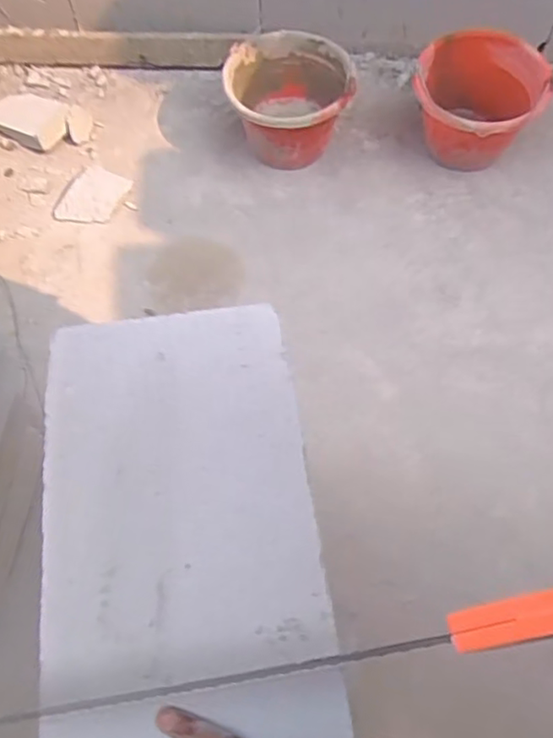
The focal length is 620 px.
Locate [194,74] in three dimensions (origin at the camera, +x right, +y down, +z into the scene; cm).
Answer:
(-17.6, -63.2, 135.7)

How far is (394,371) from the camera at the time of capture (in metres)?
1.050

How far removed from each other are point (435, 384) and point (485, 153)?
45.1cm

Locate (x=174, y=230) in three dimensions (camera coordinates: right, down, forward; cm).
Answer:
(-19.4, -26.2, 119.5)

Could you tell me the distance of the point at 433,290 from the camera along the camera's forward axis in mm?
1141

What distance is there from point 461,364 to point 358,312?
200 mm

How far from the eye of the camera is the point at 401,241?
1189mm

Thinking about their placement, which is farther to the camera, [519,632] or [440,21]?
[440,21]

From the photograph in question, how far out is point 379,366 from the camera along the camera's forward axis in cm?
105.1

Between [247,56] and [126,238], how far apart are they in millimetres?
415

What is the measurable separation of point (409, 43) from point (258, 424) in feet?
3.822

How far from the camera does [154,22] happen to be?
4.524 feet

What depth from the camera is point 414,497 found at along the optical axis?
97.9 cm

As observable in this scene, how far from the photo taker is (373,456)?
1008mm

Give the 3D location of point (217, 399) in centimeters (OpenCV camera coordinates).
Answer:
(-4.7, 2.5, 49.7)

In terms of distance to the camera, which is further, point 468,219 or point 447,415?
point 468,219

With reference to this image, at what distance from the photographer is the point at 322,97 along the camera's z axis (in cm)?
126.0

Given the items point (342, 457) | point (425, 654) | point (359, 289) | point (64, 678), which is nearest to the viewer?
point (64, 678)

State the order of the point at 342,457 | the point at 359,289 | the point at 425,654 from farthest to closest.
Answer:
the point at 359,289 > the point at 342,457 > the point at 425,654

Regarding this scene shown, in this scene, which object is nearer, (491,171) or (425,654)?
(425,654)

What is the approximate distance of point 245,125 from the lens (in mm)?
1271

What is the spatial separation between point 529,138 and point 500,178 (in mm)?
127

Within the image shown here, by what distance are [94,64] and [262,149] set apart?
1.360ft
